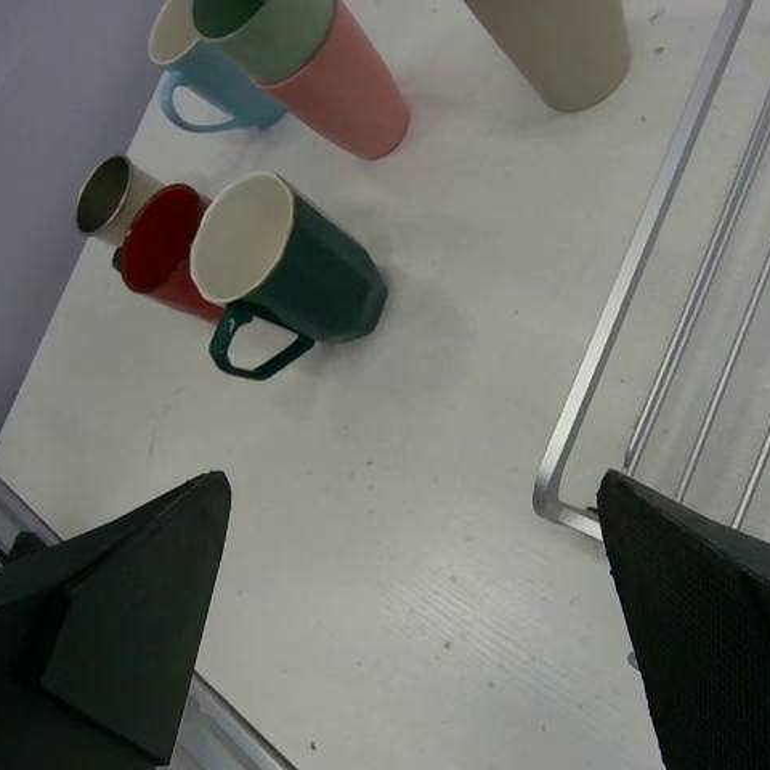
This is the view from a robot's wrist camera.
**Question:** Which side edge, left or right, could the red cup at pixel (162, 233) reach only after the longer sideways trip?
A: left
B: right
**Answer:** B

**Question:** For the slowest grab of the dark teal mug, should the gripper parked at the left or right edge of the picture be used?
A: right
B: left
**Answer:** A

